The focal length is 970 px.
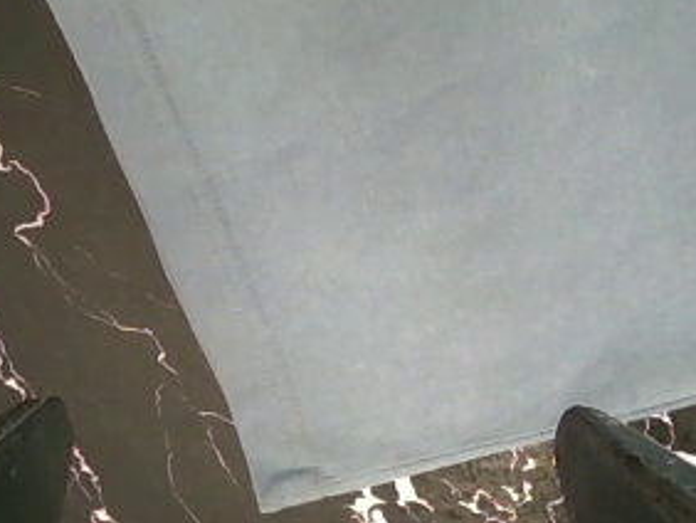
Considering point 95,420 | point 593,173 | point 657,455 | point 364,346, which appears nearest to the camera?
point 657,455

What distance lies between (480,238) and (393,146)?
36 mm

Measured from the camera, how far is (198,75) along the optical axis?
0.280 m

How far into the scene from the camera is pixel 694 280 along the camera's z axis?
0.273 metres

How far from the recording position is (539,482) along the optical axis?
1.010 ft

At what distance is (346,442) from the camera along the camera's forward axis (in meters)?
0.316

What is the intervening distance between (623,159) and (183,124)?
0.126 m

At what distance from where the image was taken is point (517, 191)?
0.274 m

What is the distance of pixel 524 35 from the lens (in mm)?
258

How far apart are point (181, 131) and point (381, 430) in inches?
4.48

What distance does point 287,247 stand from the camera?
0.294 m

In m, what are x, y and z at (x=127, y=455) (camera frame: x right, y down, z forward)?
(-0.078, 0.069, 0.336)

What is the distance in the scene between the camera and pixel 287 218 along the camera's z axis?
291mm

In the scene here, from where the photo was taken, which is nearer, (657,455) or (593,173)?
(657,455)

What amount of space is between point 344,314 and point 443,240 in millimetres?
40

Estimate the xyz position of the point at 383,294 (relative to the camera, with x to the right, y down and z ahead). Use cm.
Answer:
(1.1, 1.0, 29.4)

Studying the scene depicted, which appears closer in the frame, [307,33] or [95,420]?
[307,33]

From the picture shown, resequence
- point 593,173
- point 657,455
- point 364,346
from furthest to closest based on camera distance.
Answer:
point 364,346 > point 593,173 > point 657,455

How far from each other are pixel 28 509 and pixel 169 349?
190 millimetres

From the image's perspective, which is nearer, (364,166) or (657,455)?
(657,455)

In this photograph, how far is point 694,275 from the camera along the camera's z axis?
0.895 feet

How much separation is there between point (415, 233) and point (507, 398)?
0.060 meters

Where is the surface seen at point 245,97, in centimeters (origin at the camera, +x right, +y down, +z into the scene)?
(-3.0, -4.7, 27.9)
